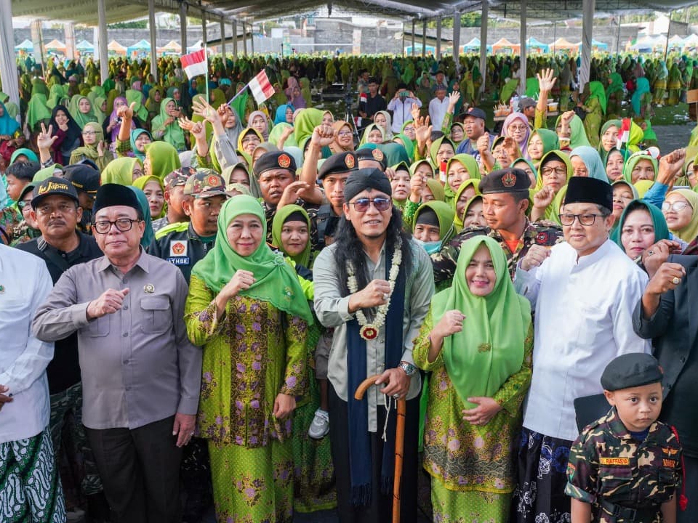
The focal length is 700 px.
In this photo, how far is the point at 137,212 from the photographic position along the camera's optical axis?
2836mm

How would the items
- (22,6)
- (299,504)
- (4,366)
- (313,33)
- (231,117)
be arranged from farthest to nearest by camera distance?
(313,33) > (22,6) > (231,117) > (299,504) > (4,366)

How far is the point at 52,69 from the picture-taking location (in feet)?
67.4

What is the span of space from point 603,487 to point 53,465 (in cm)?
219

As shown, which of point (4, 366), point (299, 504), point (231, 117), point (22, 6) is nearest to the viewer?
point (4, 366)

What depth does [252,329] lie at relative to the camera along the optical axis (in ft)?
9.43

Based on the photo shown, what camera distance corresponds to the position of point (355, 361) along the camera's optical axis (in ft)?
9.06

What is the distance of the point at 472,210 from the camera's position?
3783 millimetres

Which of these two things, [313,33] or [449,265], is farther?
[313,33]

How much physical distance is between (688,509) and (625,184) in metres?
2.23

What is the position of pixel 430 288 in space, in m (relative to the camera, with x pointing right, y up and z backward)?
(0.34, -0.11, -2.88)

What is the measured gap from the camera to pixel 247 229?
2.84 m

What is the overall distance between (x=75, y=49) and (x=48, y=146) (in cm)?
4798

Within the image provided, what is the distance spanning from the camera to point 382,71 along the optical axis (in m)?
21.5

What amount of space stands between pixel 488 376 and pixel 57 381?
6.10 ft

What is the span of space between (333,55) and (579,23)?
18.3 meters

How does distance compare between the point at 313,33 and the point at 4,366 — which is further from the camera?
the point at 313,33

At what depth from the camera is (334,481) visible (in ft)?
11.3

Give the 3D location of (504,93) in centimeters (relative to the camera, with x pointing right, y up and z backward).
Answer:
(350, 380, -1586)

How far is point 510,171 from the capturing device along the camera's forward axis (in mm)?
3192

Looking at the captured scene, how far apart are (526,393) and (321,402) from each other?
91cm

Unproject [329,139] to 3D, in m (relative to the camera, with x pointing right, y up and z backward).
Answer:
(-0.14, 0.83, -4.75)
